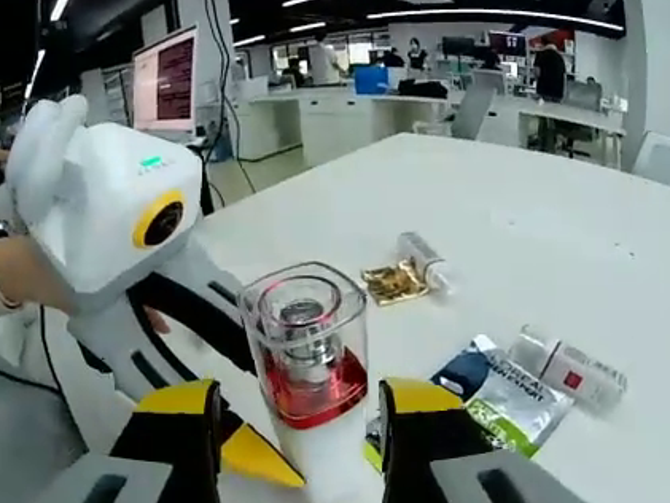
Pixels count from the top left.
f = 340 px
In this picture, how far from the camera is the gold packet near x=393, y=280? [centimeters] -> 39.4 centimeters
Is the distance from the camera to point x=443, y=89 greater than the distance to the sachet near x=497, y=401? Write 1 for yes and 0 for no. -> 1
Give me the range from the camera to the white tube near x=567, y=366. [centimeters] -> 22.3 centimeters
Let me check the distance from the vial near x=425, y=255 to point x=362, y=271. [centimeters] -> 8.1 centimeters
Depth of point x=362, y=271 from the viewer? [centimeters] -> 41.5 centimeters
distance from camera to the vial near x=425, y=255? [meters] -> 0.386 meters
